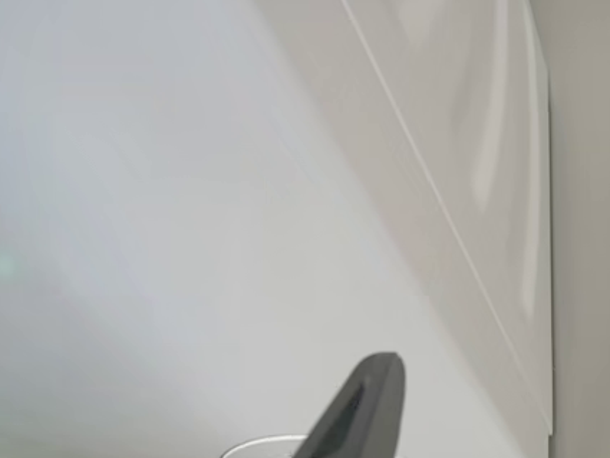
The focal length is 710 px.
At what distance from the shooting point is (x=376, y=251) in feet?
0.730

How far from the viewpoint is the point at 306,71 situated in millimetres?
187

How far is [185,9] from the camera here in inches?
6.83

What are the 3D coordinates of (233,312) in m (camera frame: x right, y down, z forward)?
(-0.023, 0.029, 0.262)

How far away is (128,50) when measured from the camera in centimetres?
18.6

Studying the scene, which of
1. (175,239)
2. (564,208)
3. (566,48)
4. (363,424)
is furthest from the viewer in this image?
(566,48)

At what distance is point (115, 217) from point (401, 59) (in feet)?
0.342

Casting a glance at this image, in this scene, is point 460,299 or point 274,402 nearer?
point 460,299

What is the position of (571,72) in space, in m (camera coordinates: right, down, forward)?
(0.242, -0.148, 0.625)

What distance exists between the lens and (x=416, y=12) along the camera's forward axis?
0.902 ft

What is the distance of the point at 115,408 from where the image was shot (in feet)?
1.104

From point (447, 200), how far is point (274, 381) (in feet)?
0.328

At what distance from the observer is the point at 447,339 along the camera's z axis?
253 millimetres

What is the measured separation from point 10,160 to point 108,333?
0.087 m

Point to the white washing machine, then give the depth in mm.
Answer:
(175, 177), 216 mm

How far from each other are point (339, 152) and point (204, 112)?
0.114 feet

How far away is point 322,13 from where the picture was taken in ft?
0.652
